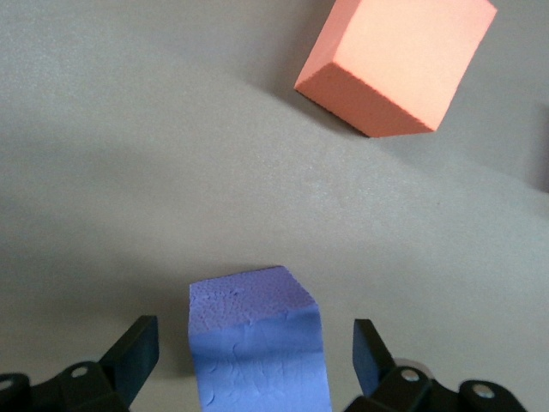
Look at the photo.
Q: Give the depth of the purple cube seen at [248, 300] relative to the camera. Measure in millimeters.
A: around 156 mm
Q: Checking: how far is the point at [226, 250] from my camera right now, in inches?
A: around 7.7 in
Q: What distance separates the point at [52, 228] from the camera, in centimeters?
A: around 17.2 cm
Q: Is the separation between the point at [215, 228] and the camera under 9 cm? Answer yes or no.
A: no
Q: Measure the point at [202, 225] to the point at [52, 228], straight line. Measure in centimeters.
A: around 7.7 cm
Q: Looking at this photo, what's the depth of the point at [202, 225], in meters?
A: around 0.190 m
